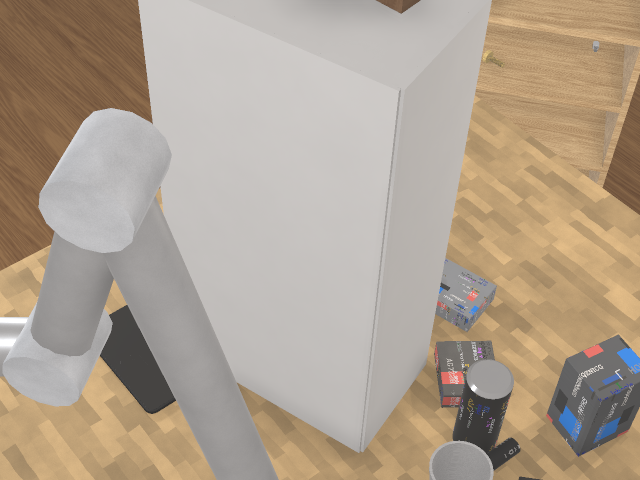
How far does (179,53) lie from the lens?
953 millimetres

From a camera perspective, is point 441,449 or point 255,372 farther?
point 255,372

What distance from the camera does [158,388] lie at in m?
1.284

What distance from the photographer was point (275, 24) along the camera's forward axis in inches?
34.67

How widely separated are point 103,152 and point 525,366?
0.866 m

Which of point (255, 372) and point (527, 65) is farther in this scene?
point (527, 65)

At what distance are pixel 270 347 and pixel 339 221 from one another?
0.275m

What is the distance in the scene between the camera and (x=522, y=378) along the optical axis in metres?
1.320

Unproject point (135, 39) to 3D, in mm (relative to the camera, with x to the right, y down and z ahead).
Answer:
(-522, -568, 2947)

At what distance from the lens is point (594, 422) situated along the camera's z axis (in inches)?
46.91

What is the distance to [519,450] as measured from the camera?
4.049ft

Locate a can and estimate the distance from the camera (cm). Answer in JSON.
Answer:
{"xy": [483, 404], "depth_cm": 115.4}

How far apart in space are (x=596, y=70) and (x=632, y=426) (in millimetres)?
1233

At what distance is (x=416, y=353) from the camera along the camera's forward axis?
125.8 centimetres

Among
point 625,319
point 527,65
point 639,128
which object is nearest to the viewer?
point 625,319

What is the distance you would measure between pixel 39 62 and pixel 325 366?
1.980m

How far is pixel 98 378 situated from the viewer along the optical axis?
4.268 feet

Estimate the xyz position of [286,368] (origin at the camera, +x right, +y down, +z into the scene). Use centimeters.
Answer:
(-3.9, 14.9, 121.0)
